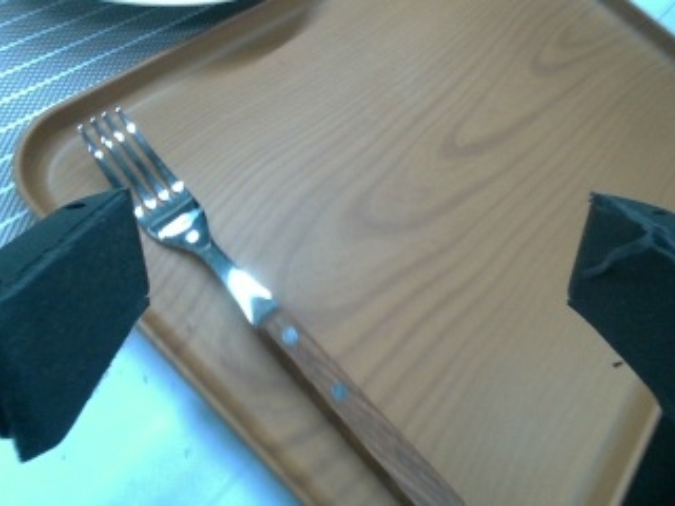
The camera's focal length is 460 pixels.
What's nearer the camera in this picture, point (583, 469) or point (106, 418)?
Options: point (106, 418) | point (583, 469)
point (106, 418)
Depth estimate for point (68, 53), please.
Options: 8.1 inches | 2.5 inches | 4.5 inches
8.1 inches
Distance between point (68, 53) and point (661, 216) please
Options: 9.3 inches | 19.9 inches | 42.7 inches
9.3 inches
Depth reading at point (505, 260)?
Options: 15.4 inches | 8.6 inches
8.6 inches
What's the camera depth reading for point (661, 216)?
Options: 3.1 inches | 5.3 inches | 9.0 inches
3.1 inches
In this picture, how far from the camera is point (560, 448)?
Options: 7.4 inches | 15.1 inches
7.4 inches
